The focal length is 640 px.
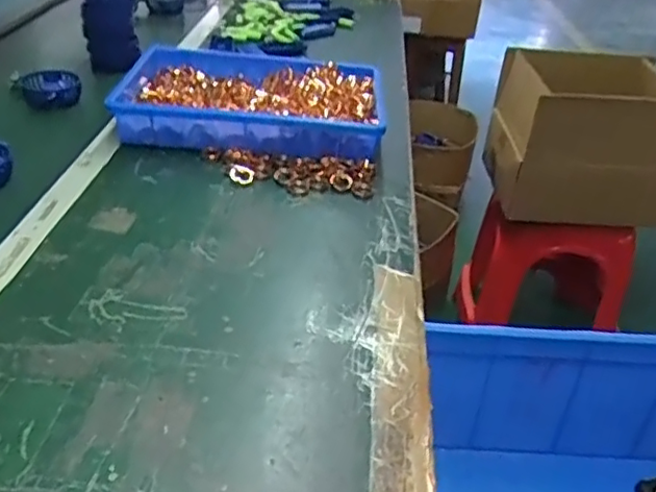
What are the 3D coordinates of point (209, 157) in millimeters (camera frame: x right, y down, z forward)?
(-155, -116, 846)

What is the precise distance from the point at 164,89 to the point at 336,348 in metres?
0.564

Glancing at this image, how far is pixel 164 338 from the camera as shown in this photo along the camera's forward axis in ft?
1.865

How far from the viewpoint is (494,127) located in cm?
143.2

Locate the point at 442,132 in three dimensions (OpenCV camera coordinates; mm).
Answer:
(400, -397, 2260)

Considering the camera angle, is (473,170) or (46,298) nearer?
(46,298)

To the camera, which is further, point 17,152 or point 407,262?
point 17,152

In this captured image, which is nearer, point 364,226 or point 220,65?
point 364,226

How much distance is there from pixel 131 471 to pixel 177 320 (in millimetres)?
160

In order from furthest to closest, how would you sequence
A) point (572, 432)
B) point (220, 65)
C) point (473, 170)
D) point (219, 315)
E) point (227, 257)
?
point (473, 170), point (220, 65), point (572, 432), point (227, 257), point (219, 315)

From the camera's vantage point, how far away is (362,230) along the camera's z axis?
0.742m

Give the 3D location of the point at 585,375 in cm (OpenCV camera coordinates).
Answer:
(35.0, 17.6, 87.4)

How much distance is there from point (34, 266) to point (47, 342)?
11.4 cm

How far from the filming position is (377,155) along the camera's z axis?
850 millimetres

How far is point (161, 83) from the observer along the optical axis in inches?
38.37

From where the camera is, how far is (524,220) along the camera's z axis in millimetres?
1332

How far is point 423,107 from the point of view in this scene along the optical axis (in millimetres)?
2178

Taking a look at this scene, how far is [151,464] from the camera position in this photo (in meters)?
0.461

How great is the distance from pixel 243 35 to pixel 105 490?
3.263 ft

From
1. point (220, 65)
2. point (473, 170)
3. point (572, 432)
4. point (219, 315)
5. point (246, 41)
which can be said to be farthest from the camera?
point (473, 170)

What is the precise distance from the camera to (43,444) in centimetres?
46.7

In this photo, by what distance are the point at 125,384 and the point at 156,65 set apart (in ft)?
2.089

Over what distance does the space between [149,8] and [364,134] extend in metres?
0.837
